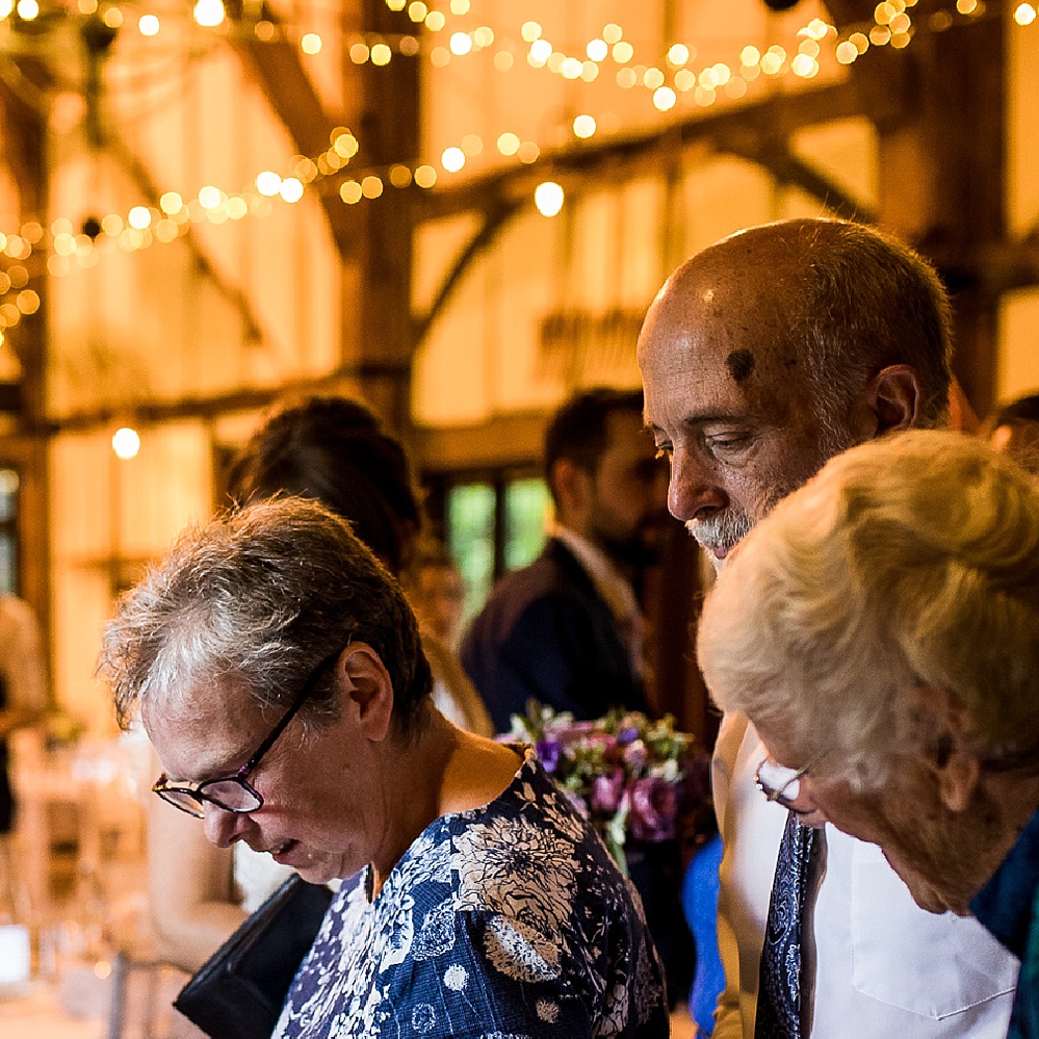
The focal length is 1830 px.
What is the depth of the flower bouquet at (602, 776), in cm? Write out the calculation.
Opposite edges: (534, 702), (667, 843)
Actual size ≈ 26.7 cm
Size in pixels = √((667 − 534)² + (843 − 702)²) = 194 px
Distance = focal length × actual size ÷ size in pixels = 1830 × 26.7 ÷ 194 = 251.9 cm
